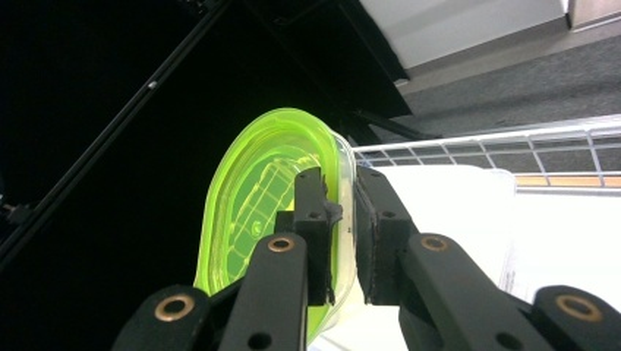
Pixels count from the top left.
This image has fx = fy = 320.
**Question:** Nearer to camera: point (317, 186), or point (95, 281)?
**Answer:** Point (317, 186).

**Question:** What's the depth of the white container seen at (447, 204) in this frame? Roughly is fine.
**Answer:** About 0.17 metres.

